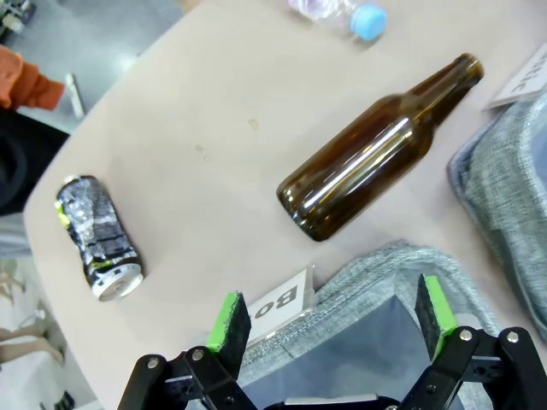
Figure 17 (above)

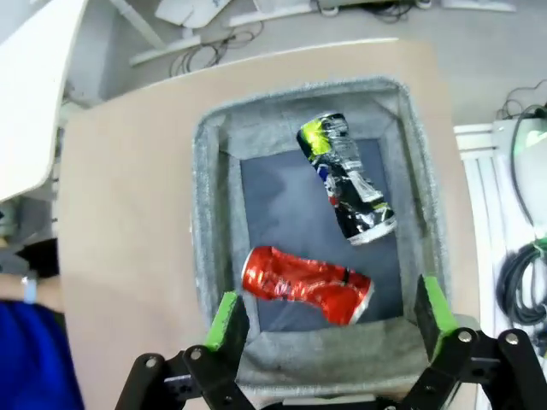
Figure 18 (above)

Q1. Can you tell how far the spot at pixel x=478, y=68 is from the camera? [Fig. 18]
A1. ~1044 millimeters

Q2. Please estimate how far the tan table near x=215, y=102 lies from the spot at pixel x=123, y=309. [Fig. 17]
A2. ~240 millimeters

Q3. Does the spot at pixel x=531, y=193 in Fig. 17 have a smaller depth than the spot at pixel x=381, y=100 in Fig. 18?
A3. yes

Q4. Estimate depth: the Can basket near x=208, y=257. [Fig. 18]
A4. ~286 millimeters

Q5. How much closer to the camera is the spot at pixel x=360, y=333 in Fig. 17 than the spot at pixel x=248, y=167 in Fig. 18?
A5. 130 millimeters

